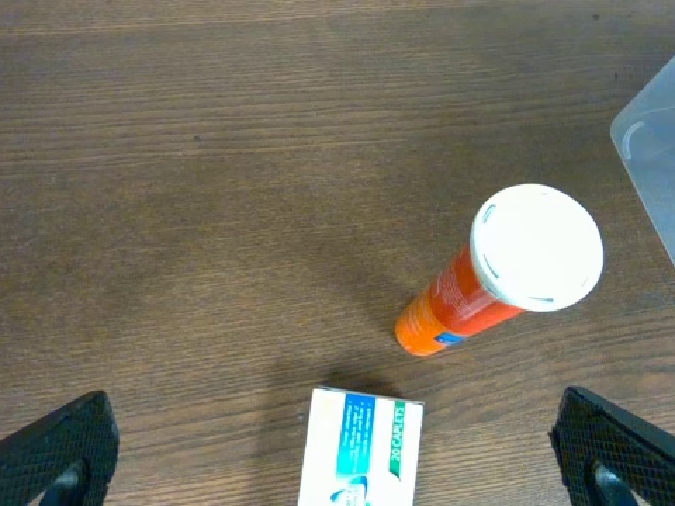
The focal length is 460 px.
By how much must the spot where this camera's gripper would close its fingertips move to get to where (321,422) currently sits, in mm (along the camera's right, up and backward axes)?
(-7, -41, -107)

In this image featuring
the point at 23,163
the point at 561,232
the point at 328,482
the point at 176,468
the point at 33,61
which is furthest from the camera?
the point at 33,61

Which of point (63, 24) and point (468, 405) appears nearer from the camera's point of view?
point (468, 405)

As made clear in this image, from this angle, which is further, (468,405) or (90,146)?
(90,146)

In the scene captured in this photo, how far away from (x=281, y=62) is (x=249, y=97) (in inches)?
1.37

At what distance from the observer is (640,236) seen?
27.0 centimetres

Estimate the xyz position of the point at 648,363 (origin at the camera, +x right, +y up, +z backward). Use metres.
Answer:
(0.170, -0.060, -0.245)

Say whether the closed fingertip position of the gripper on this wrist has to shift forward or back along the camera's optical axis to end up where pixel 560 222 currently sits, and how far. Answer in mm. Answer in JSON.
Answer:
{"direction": "forward", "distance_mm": 24}

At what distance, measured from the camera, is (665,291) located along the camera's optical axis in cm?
25.9

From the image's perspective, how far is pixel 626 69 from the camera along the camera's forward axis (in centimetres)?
31.3

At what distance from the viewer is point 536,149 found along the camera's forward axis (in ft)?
0.944

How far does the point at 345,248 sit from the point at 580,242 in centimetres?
15.4

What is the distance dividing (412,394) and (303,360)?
0.059m

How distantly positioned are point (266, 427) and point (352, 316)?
0.071 m

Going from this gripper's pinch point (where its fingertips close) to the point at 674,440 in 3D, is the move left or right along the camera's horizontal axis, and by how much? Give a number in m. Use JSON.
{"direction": "right", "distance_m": 0.053}

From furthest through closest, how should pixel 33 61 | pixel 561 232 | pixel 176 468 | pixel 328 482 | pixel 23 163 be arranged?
pixel 33 61 → pixel 23 163 → pixel 176 468 → pixel 328 482 → pixel 561 232

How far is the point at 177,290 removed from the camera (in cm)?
24.7

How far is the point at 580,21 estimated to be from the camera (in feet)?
1.071

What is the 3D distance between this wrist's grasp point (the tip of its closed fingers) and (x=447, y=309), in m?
0.076

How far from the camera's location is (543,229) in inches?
4.66

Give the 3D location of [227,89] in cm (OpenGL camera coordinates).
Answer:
(-7.1, 10.5, -29.2)

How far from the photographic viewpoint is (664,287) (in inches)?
10.25

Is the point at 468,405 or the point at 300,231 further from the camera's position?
the point at 300,231

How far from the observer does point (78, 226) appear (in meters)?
0.256

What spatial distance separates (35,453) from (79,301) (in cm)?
19.3

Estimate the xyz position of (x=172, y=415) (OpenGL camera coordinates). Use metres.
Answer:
(-0.082, -0.081, -0.226)

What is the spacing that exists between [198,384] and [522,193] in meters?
0.182
